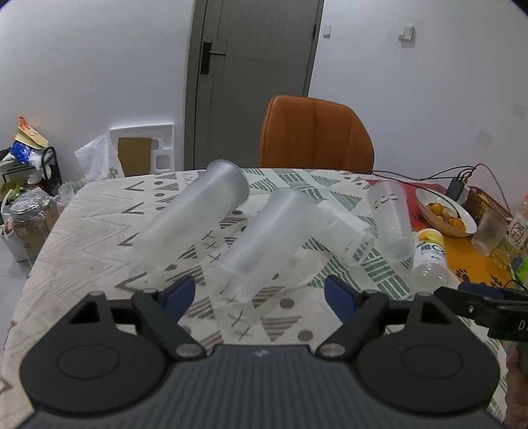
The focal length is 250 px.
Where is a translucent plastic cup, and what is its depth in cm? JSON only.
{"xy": [220, 189], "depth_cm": 34.0}
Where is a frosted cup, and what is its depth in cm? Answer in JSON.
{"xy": [387, 198], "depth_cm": 39.6}
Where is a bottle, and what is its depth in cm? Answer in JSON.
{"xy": [429, 262], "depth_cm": 28.1}
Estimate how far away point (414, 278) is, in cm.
28.9
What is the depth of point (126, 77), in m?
1.183
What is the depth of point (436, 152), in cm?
80.4
